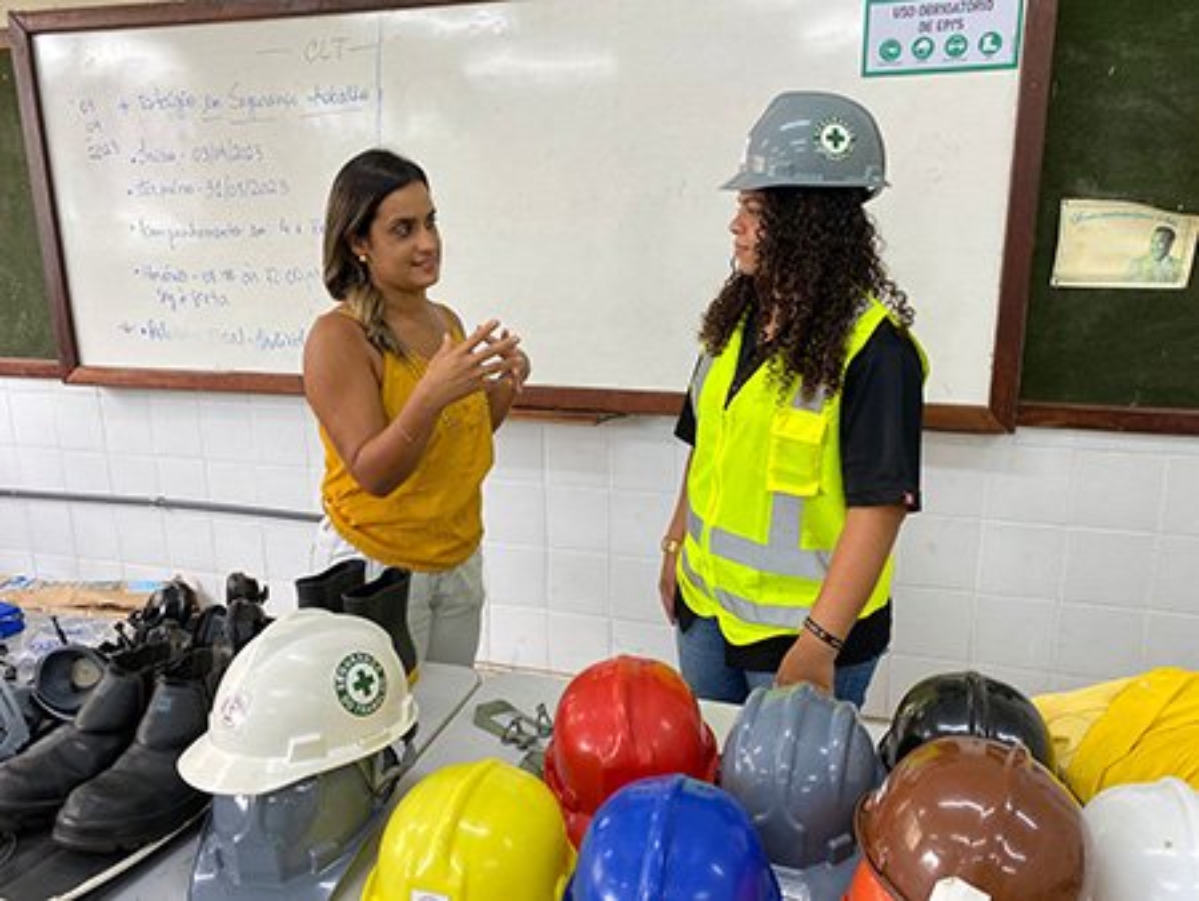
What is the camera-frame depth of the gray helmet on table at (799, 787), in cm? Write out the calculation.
Edges: (799, 684), (799, 868)
Physical size across the line of sight ≈ 19.2 cm
Size in pixels = 868 − 684 = 184 px
Focal length ≈ 890 px
Distance = focal length × physical size / size in pixels = 890 × 19.2 / 184 = 92.9 cm
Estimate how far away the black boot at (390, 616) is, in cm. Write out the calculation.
Edges: (401, 569), (411, 683)
Physical size across the line of sight ≈ 16.4 cm
Size in pixels = √((411 − 401)² + (683 − 569)²) = 114 px
Distance = focal length × physical size / size in pixels = 890 × 16.4 / 114 = 128.0 cm
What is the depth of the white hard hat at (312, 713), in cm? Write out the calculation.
Edges: (176, 767), (409, 683)
Physical size across the line of sight ≈ 27.3 cm
Size in pixels = √((409 − 176)² + (767 − 683)²) = 248 px
Distance = focal length × physical size / size in pixels = 890 × 27.3 / 248 = 98.0 cm
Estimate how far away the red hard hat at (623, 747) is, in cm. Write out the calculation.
Edges: (544, 778), (699, 704)
Physical size across the line of sight ≈ 19.5 cm
Size in pixels = √((699 − 544)² + (778 − 704)²) = 172 px
Distance = focal length × physical size / size in pixels = 890 × 19.5 / 172 = 100.9 cm
